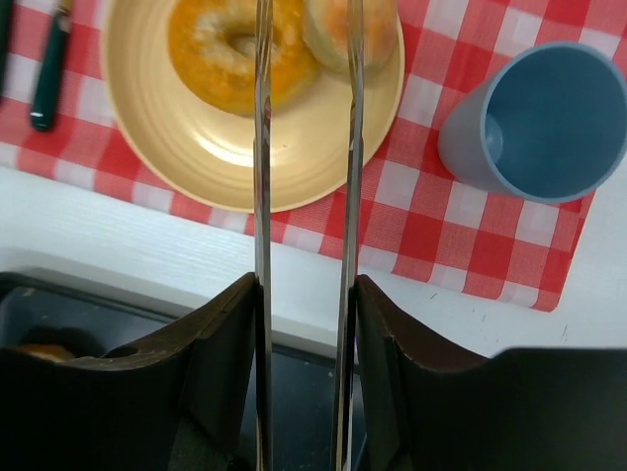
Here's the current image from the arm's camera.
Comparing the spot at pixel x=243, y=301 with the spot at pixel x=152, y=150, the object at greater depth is the spot at pixel x=152, y=150.
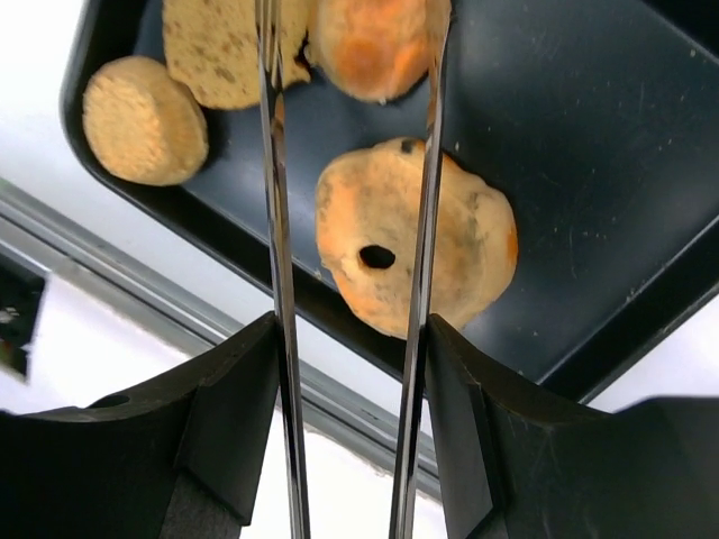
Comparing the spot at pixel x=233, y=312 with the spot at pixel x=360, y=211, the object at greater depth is the spot at pixel x=233, y=312.
